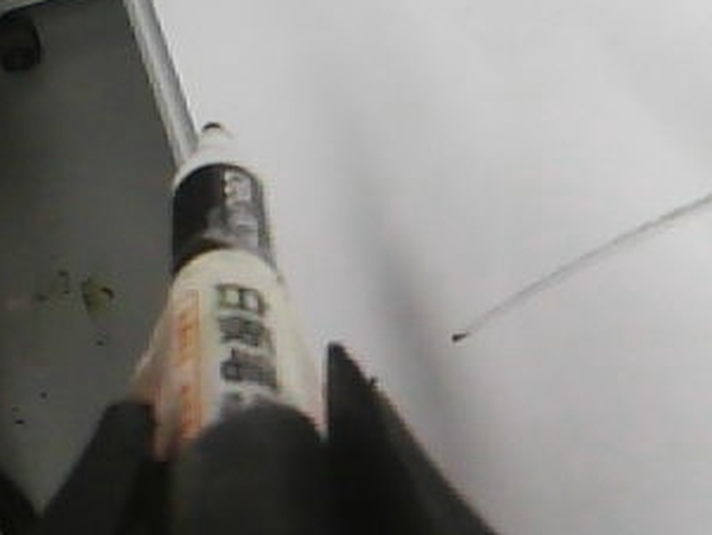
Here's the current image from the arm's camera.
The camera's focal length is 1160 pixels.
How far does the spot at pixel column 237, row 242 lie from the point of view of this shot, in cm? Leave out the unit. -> 14.5
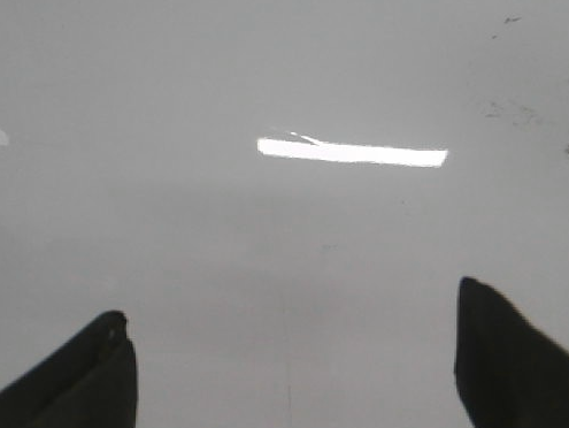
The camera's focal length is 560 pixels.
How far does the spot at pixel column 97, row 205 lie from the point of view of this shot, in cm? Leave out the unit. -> 36.0
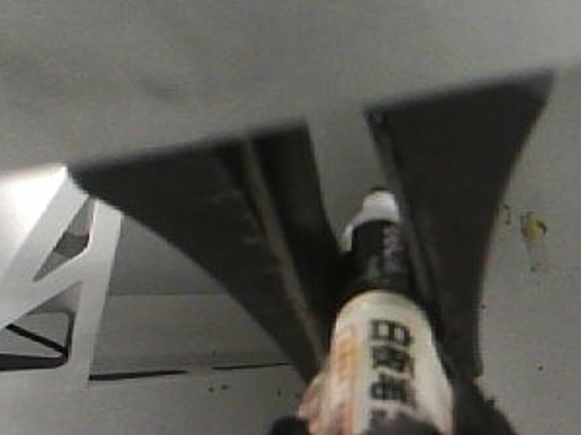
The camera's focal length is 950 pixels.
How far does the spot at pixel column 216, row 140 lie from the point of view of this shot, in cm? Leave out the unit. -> 11.8
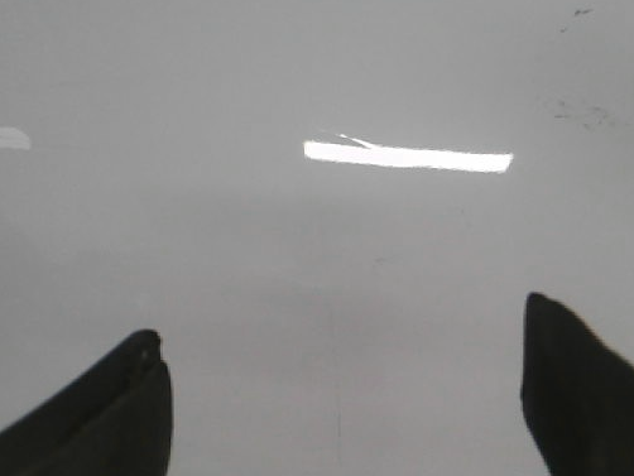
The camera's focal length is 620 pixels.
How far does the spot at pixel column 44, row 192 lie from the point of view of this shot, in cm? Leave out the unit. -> 36.7
